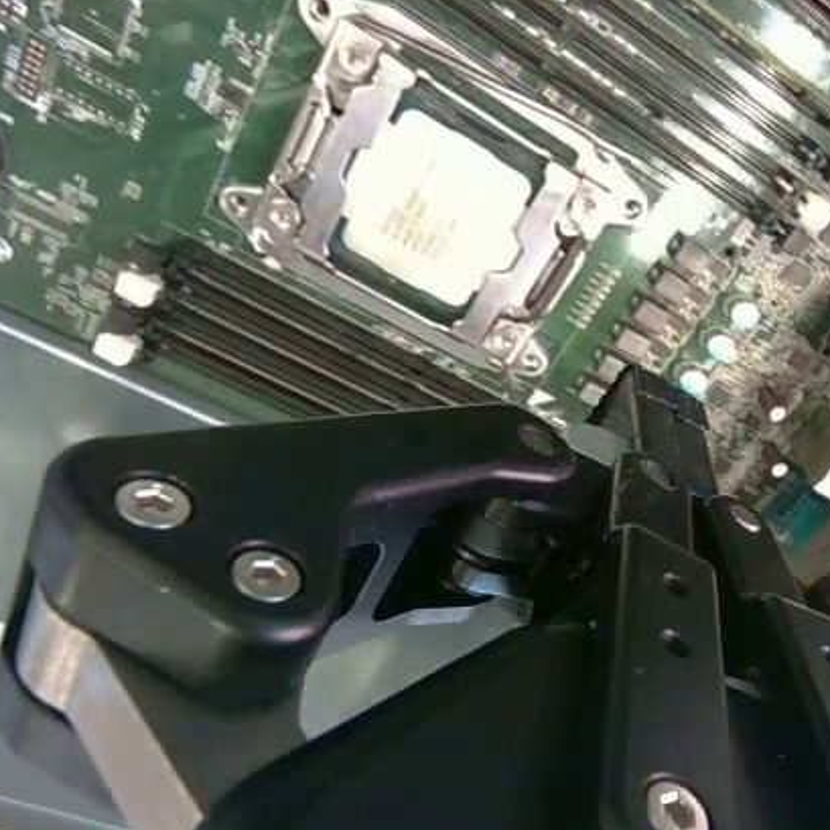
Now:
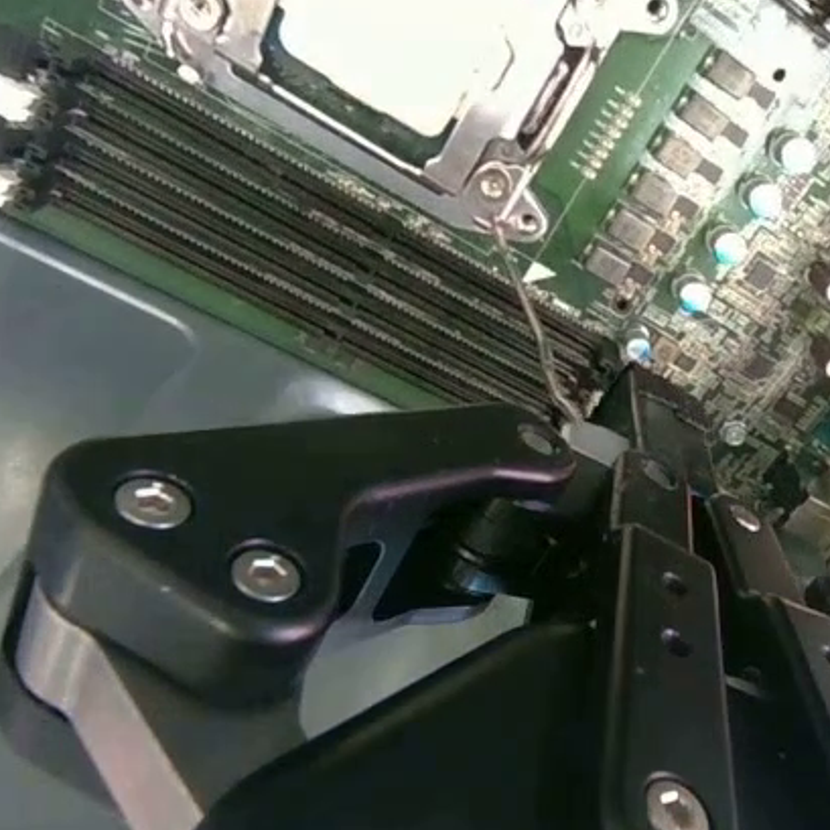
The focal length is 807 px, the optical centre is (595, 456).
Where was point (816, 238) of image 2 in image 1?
[763, 369]
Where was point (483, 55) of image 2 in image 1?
[499, 248]
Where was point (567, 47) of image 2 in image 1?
[563, 238]
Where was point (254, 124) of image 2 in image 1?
[320, 294]
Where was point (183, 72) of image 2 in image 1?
[267, 260]
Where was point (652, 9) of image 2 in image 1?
[628, 208]
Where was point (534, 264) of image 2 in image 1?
[537, 391]
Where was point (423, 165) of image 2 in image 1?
[450, 324]
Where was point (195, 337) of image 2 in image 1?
hidden
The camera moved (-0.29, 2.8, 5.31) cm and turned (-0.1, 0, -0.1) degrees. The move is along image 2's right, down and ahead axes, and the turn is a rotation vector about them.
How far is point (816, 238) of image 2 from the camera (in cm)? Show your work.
In image 1: (763, 369)
Lens distortion: small
With the camera's turn undone = (763, 369) rotated by (0.1, 0, 0.1) degrees = (763, 368)
Shift in y = 368 - 238 = 130 px
Pixels from centre = 368 - 456 = -88 px
Depth = (focal length * move down - pixels from centre * move ahead) / shift = (807 * 2.8 - (-88) * 5.31) / 130 = (2259.6 - (-467.28)) / 130 = 2726.88 / 130 = 21.0 cm
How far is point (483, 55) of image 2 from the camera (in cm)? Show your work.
In image 1: (499, 248)
Lens distortion: small
With the camera's turn undone = (499, 248) rotated by (0.1, 0, 0.1) degrees = (499, 246)
Shift in y = 246 - 55 = 191 px
Pixels from centre = 246 - 456 = -210 px
Depth = (focal length * move down - pixels from centre * move ahead) / shift = (807 * 2.8 - (-210) * 5.31) / 191 = (2259.6 - (-1115.1)) / 191 = 3374.7 / 191 = 17.7 cm
